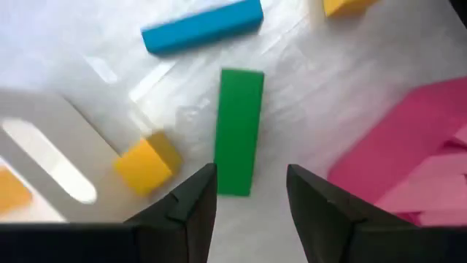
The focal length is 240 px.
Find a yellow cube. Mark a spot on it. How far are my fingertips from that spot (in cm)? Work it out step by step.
Where the fingertips would meet: pixel (254, 171), depth ≈ 10.9 cm
Yellow cube: pixel (149, 164), depth ≈ 15.3 cm
Forward = object depth - fingertip depth = 15.3 - 10.9 = 4.4 cm
Right of the fingertips ≈ -6.3 cm
Down from the fingertips ≈ 0.3 cm
Distance = √(forward² + right² + down²) = √(4.4² + (-6.3)² + 0.3²) = 7.7 cm
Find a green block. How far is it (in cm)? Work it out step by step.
Location: (242, 82)
Edge pixels: (231, 194), (243, 70)
Span in pixels = √((243 - 231)² + (194 - 70)²) = 125 px
Real span ≈ 8.5 cm
Distance from the camera = focal length · real span / span in pixels = 240 · 8.5 / 125 = 16.3 cm
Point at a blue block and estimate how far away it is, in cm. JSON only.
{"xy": [230, 20], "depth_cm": 14.4}
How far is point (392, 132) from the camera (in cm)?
15.3
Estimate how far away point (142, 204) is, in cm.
15.7
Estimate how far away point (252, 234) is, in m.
0.200
